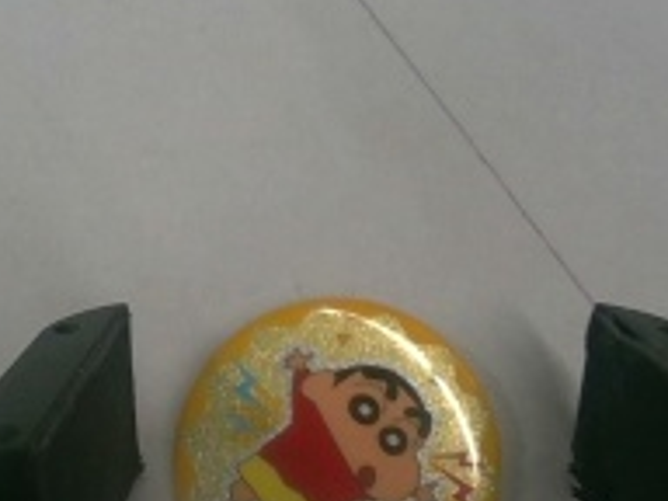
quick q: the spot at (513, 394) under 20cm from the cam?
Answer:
yep
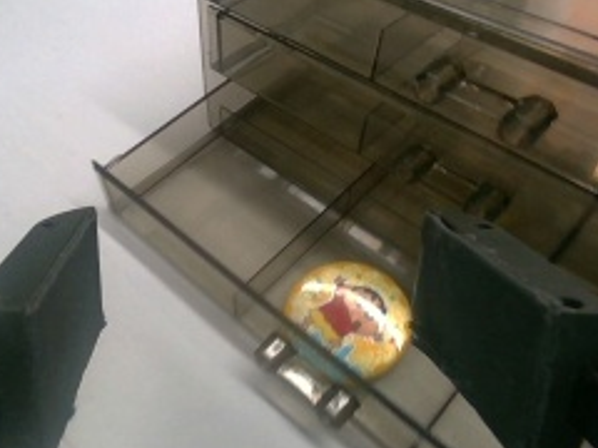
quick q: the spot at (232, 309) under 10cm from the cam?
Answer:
nope
